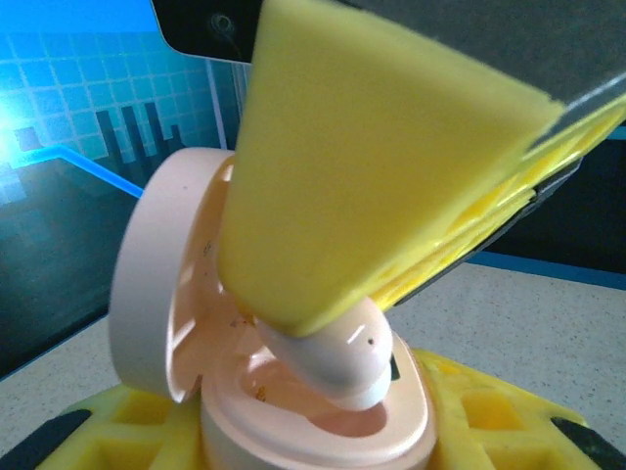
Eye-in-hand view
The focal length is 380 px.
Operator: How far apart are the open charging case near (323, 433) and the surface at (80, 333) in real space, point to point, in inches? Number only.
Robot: 24.9
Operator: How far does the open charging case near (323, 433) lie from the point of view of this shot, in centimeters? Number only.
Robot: 4.8
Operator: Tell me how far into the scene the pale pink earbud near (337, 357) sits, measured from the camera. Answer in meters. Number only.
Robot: 0.048
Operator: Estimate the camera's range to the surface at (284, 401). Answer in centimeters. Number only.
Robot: 5.4
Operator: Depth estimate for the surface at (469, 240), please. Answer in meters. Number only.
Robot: 0.069
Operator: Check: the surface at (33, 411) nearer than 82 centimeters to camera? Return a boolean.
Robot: true
